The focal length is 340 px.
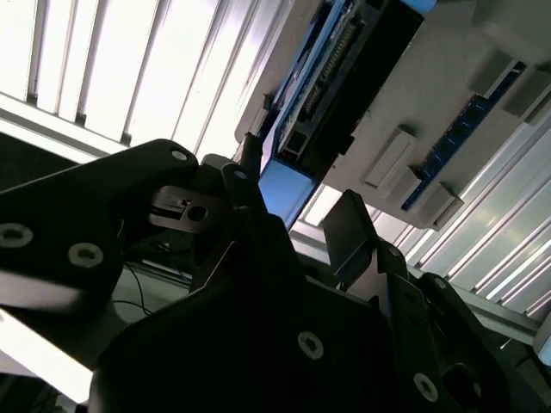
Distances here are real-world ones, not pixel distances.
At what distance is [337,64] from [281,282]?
0.274 ft

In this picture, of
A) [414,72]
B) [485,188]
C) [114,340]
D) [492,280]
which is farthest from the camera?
[492,280]

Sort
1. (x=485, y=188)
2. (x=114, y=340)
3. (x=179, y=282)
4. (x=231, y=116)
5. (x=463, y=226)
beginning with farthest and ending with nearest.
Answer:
(x=179, y=282)
(x=463, y=226)
(x=485, y=188)
(x=231, y=116)
(x=114, y=340)

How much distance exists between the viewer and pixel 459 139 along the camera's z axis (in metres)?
0.261

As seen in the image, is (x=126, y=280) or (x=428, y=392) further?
(x=126, y=280)

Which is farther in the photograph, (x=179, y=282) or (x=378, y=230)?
(x=179, y=282)

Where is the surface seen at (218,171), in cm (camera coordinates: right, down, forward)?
(-1.9, -1.1, 11.3)

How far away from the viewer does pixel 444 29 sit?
0.795 feet

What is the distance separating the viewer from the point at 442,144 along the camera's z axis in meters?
0.276

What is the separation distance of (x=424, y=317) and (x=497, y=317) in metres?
0.401

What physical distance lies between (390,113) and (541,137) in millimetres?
136

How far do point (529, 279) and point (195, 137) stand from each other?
38.1 cm

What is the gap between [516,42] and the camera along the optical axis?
4.84 inches

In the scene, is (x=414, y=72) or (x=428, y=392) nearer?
(x=428, y=392)

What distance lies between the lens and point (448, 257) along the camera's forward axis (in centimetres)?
35.6

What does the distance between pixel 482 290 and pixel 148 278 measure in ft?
3.798

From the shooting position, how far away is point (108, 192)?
3.15 inches

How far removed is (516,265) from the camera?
0.359m

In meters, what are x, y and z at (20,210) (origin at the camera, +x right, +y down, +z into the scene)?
(-0.050, 0.001, 0.066)

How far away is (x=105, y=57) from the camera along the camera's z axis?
0.858 feet

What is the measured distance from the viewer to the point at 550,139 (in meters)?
0.287

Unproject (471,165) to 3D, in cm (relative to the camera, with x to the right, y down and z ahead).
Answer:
(17.1, -3.4, 29.3)

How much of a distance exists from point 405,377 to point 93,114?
11.94 inches
